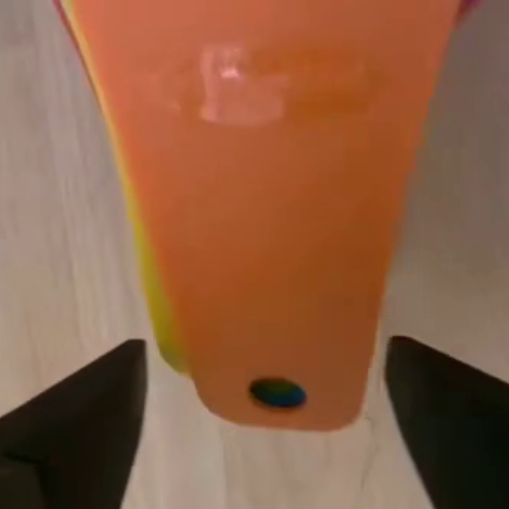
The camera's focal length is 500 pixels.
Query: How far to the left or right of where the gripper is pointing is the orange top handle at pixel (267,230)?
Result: left 4 mm
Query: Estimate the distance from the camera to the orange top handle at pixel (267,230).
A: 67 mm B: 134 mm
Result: A: 67 mm
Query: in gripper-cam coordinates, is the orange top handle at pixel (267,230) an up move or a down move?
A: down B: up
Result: B: up
